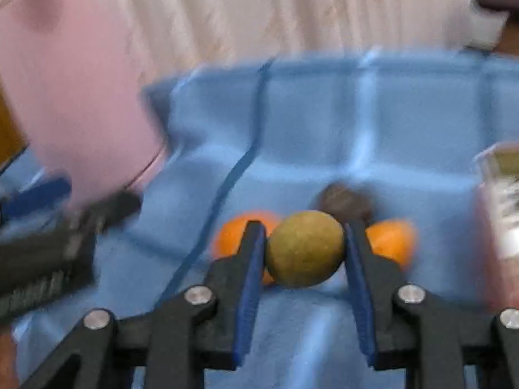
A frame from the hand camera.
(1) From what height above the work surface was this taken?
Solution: 6.7 inches
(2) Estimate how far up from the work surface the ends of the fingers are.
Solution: 2.7 inches
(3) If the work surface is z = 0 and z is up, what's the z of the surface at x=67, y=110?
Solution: 3.9 inches
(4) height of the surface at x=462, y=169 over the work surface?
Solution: 0.0 inches
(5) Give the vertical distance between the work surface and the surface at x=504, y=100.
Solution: 1.4 inches
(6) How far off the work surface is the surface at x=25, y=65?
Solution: 6.0 inches
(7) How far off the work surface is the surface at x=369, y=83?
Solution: 1.8 inches
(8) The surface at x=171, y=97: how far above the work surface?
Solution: 1.8 inches
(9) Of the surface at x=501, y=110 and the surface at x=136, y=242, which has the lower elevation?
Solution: the surface at x=136, y=242
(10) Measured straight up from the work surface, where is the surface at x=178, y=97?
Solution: 1.7 inches
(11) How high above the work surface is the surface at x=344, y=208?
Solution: 0.7 inches
